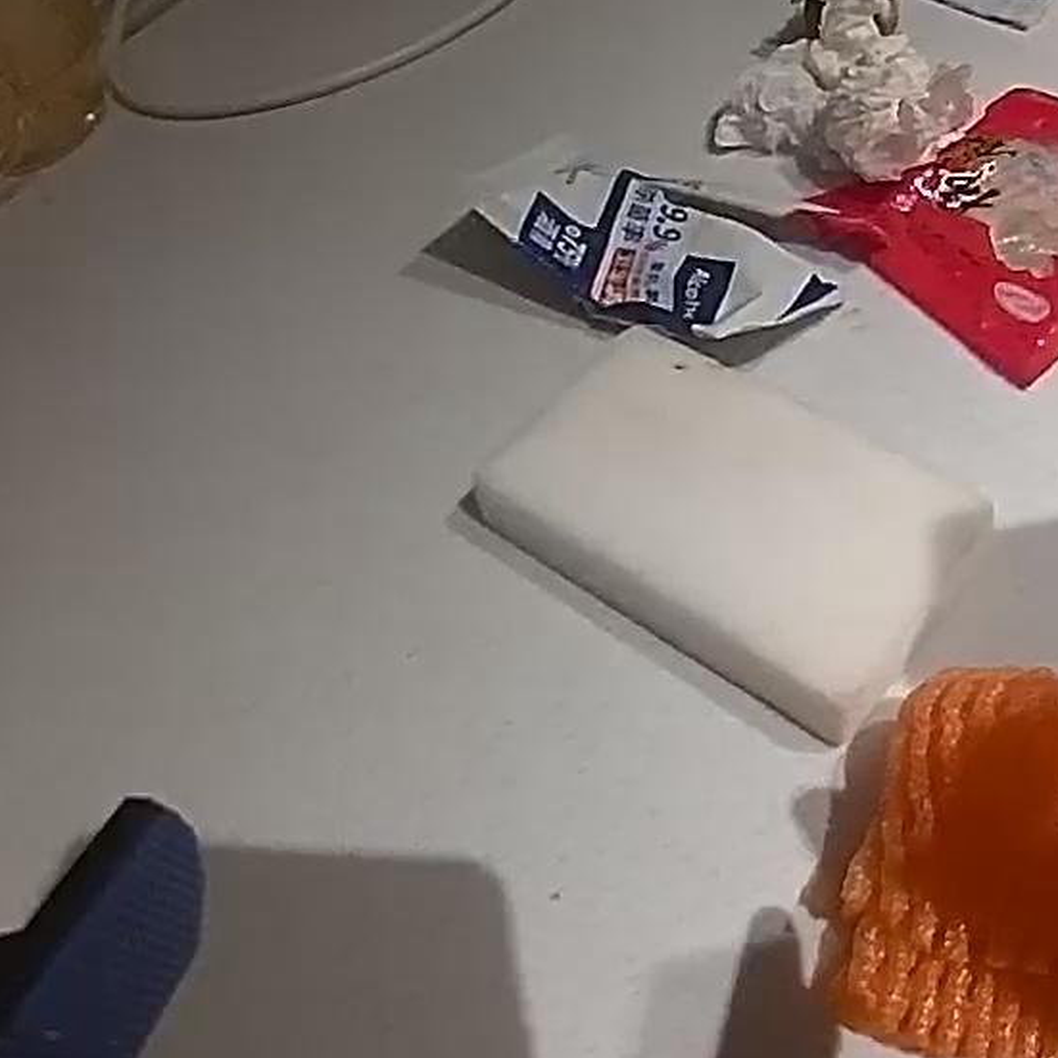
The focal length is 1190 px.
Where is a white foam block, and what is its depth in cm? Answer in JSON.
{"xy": [738, 523], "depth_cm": 25.4}
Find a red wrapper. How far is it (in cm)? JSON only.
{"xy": [918, 227], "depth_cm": 32.9}
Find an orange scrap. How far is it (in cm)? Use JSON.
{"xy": [1005, 937], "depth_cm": 19.3}
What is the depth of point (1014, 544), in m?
0.269
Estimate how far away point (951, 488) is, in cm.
25.9
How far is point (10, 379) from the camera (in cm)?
32.3
